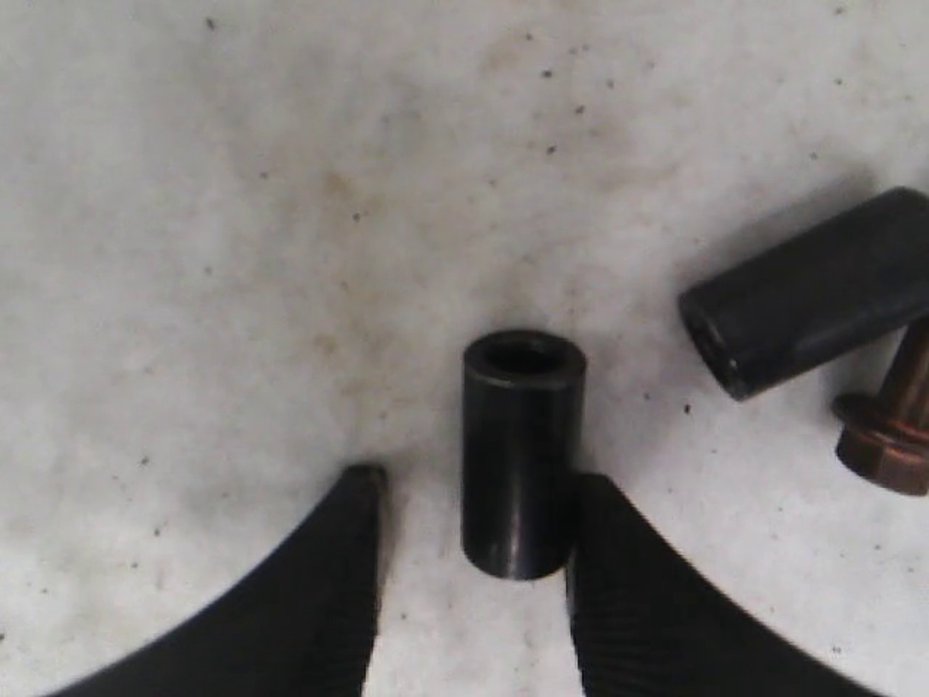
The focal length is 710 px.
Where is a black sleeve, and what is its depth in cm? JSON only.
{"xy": [521, 455], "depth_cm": 9.7}
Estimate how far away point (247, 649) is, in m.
0.07
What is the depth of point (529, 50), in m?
0.09
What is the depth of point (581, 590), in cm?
11.1
